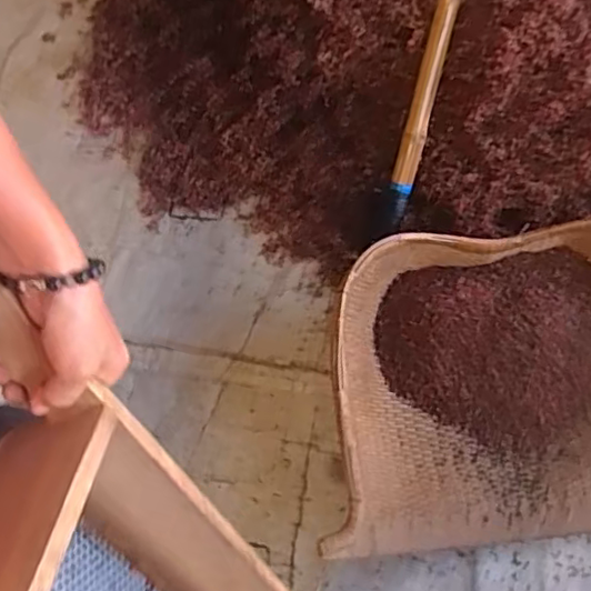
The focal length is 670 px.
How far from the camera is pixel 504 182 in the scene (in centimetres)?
130.3

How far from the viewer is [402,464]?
3.805 ft

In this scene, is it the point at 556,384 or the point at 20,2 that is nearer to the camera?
the point at 556,384

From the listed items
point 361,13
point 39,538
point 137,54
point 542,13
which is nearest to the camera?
point 39,538

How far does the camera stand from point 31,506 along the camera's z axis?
0.406m

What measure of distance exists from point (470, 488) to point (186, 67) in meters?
1.054

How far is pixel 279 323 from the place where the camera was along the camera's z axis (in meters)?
1.352

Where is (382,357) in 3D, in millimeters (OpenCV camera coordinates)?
(161, 115, 1225)

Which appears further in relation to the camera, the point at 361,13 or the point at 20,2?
the point at 20,2

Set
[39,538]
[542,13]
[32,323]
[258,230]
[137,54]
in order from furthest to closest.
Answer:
[137,54] > [258,230] > [542,13] > [32,323] > [39,538]

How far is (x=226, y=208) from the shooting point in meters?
1.448

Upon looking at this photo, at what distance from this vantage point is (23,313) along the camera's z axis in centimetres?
43.9

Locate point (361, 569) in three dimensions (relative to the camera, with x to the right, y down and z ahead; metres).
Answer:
(0.115, 0.479, 1.135)

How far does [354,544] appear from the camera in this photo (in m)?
1.052

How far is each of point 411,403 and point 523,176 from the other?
1.600ft

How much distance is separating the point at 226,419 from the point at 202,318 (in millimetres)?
234

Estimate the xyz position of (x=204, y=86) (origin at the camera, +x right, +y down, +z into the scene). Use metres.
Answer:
(-0.196, -0.450, 1.466)

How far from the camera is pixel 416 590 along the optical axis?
1122mm

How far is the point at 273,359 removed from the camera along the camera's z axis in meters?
1.299

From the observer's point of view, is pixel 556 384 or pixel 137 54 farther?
pixel 137 54

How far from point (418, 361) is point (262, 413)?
1.013 ft

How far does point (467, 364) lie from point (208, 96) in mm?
792

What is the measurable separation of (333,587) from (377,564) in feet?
0.281
